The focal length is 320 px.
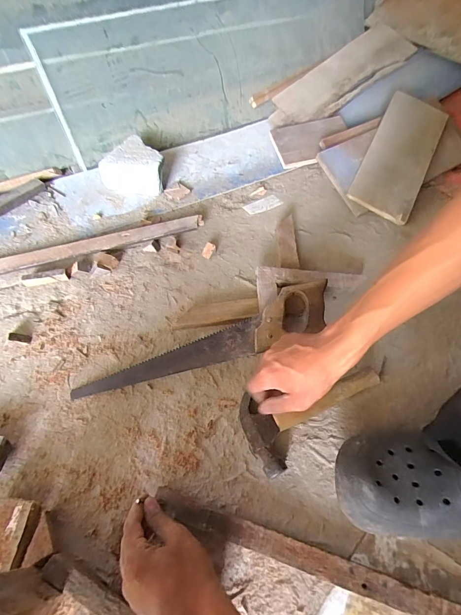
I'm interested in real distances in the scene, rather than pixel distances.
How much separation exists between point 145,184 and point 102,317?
33.6cm

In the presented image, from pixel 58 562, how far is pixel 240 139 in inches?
36.50

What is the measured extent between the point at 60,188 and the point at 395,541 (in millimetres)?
893

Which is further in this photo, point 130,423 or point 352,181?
point 352,181

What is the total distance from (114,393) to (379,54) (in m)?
1.14

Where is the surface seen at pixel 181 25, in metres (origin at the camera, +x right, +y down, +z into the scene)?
(-0.118, -0.684, 0.779)

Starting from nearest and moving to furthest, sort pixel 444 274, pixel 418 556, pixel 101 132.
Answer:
pixel 444 274, pixel 418 556, pixel 101 132

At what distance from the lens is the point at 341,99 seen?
0.89 metres

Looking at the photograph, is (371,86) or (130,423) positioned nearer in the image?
(130,423)

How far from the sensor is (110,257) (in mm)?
627

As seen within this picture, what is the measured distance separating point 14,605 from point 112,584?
12.4 centimetres

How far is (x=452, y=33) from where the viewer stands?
919mm

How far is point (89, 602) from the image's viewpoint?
335 millimetres

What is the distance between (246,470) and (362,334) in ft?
0.81

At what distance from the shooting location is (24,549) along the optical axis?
370 millimetres

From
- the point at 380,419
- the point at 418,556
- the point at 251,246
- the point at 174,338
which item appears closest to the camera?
the point at 418,556

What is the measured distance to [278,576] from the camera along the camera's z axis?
1.240ft

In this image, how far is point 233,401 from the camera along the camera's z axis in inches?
19.22

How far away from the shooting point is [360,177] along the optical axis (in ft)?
2.36

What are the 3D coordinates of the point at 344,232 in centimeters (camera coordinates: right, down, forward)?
(24.7, -16.3, 70.0)

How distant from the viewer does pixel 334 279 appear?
1.884 ft

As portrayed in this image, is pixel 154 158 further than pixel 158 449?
Yes

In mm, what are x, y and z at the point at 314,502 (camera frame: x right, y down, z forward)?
(110, 254, 419)
